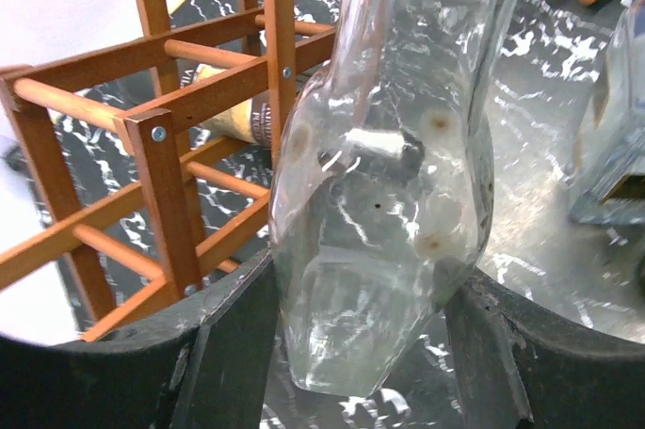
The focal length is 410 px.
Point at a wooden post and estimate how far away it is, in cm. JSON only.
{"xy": [149, 125], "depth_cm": 19.3}
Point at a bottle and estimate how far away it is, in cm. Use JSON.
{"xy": [381, 207], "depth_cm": 9.1}
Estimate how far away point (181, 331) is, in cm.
7.4
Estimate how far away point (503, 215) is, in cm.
35.5
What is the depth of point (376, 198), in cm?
9.0
